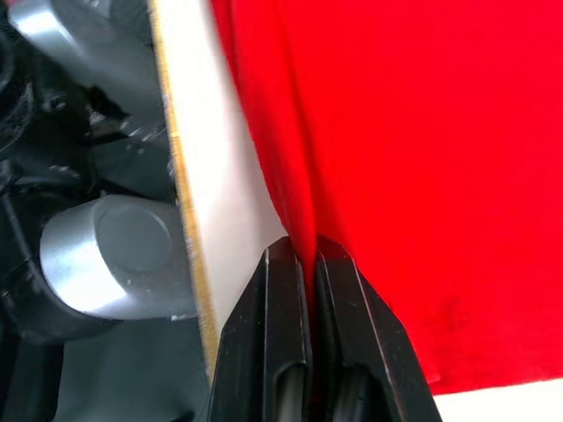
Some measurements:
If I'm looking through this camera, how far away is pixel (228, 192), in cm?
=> roughly 12.0cm
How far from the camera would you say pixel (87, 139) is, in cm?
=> roughly 26.4cm
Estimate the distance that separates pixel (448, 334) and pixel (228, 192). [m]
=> roughly 0.081m
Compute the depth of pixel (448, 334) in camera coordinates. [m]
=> roughly 0.096m
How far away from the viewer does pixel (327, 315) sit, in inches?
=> roughly 2.5in
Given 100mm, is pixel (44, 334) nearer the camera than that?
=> no
